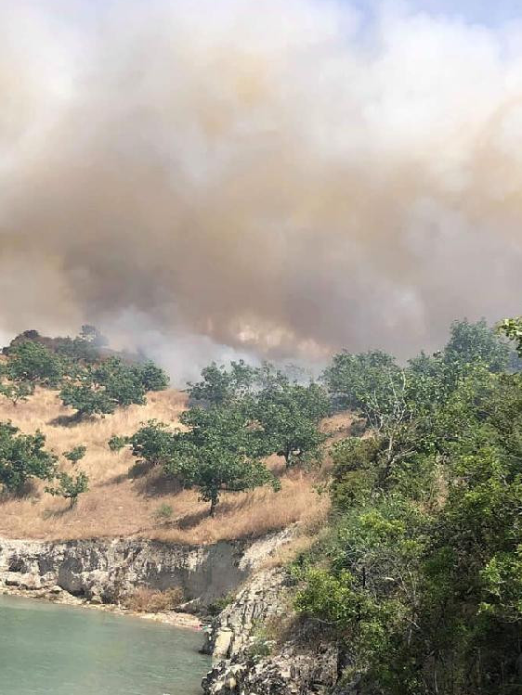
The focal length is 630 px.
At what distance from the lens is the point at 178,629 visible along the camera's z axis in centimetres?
6711

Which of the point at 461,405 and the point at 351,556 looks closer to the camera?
the point at 351,556

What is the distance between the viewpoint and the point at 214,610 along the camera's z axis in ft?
243

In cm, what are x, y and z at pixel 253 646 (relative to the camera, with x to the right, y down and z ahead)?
(-49, 1881, 3994)

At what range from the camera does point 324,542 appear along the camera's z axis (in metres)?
46.8

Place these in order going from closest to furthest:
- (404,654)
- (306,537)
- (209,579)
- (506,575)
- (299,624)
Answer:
1. (506,575)
2. (404,654)
3. (299,624)
4. (306,537)
5. (209,579)

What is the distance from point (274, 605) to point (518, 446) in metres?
29.9

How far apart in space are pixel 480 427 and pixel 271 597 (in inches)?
978

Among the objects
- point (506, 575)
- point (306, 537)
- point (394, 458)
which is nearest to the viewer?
point (506, 575)

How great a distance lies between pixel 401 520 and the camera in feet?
77.9

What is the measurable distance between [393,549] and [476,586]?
341cm

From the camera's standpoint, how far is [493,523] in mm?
18301

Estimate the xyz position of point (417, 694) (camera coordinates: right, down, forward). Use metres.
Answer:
(4.90, 10.88, 19.88)

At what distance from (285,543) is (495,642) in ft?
169

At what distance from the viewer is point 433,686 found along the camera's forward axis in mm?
20740

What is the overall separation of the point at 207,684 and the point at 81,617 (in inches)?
1282

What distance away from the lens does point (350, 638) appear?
29.0 meters

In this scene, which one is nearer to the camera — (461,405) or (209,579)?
(461,405)

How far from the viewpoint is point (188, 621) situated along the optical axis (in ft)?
236

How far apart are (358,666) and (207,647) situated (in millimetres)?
30925

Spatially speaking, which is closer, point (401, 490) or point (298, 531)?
point (401, 490)

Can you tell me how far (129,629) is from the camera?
207ft

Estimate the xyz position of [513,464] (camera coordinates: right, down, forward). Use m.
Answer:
(8.56, 3.98, 21.51)
